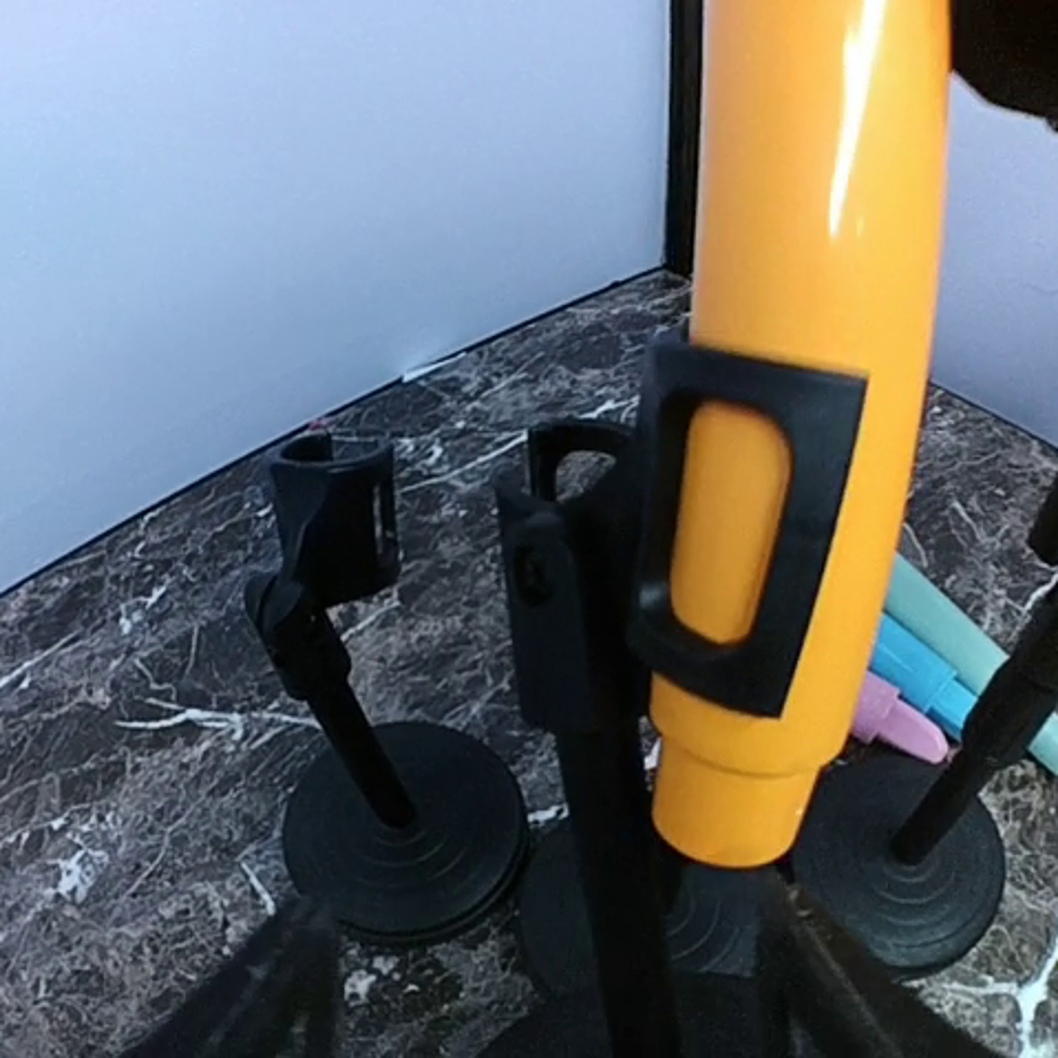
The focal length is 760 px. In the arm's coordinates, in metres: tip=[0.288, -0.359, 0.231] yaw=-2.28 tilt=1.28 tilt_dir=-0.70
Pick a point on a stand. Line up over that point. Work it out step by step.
Stand: pixel (403, 824)
Where the gripper would land: below the image
Gap right in the image ≈ -0.066 m
Gap up in the image ≈ 0.116 m
Image right, in the arm's axes = (cos(yaw), sin(yaw)) = (cos(-2.28), sin(-2.28)) = (-0.651, -0.759)
Image up, in the arm's axes = (-sin(yaw), cos(yaw)) = (0.759, -0.651)
Move = gap right × image right + gap up × image up = -0.066 × (-0.651, -0.759) + 0.116 × (0.759, -0.651) = (0.131, -0.025) m
New position = tip + move = (0.288, -0.359) + (0.131, -0.025) = (0.419, -0.384) m
Length of the move = √(0.131² + (-0.025)²) = 0.133 m
Already lined up (within 0.02 m)? 0.133 ≥ 0.02, so no
